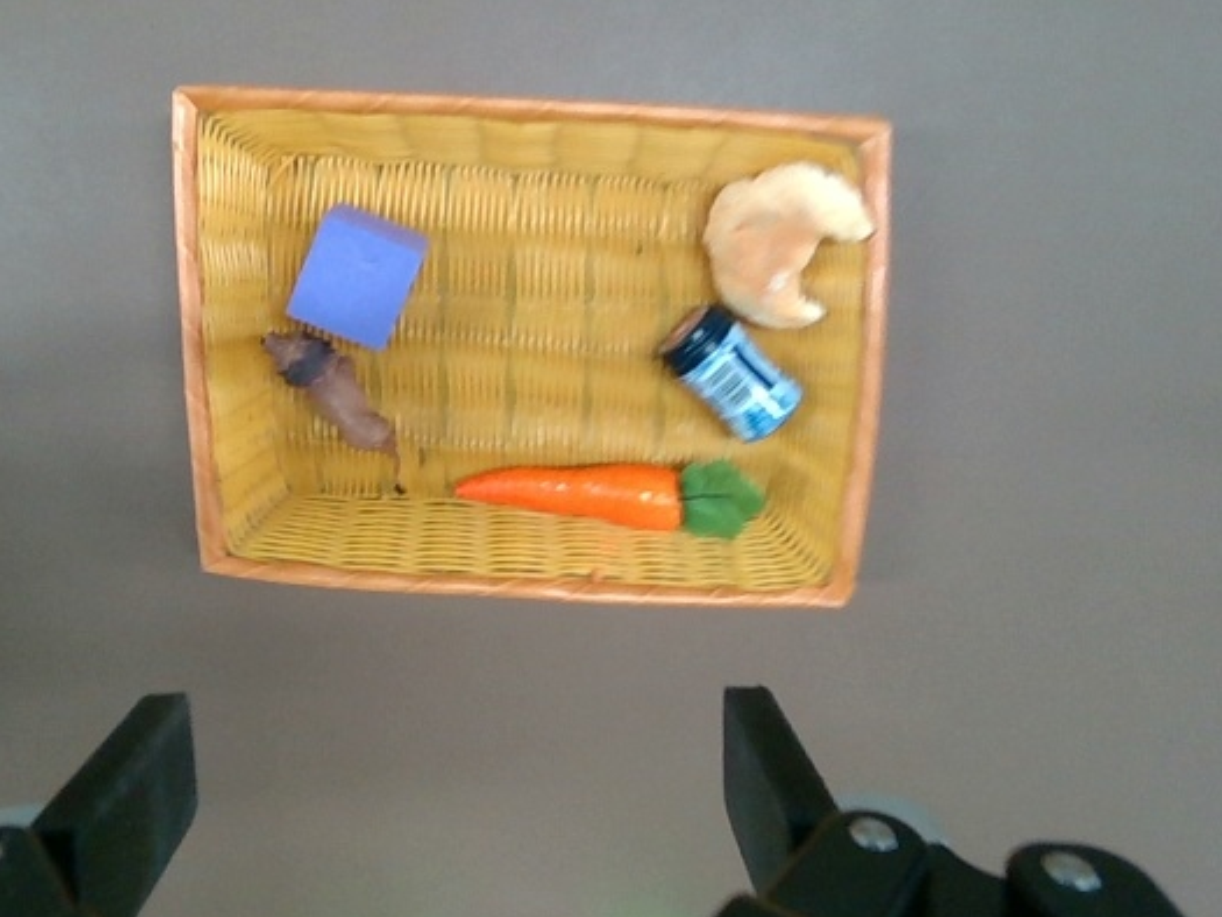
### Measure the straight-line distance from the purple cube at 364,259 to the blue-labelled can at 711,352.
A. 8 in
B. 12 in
A

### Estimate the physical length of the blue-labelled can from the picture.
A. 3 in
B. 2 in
A

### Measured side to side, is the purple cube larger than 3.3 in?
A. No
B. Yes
A

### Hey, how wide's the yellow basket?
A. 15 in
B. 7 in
A

